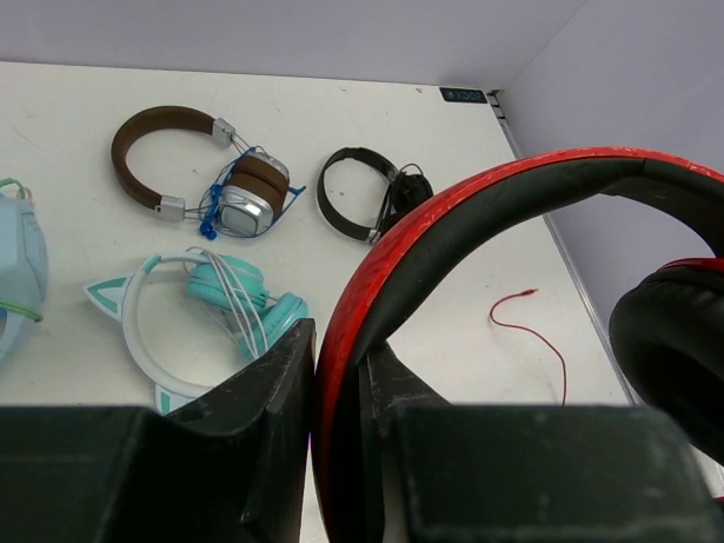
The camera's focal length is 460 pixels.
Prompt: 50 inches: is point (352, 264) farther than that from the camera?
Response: no

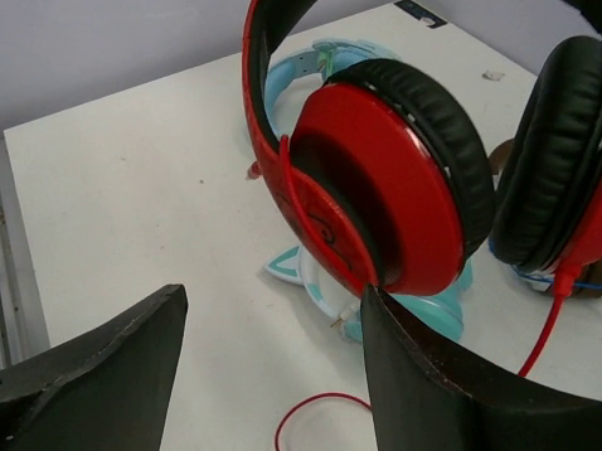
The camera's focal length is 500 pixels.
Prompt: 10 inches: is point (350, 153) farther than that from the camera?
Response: no

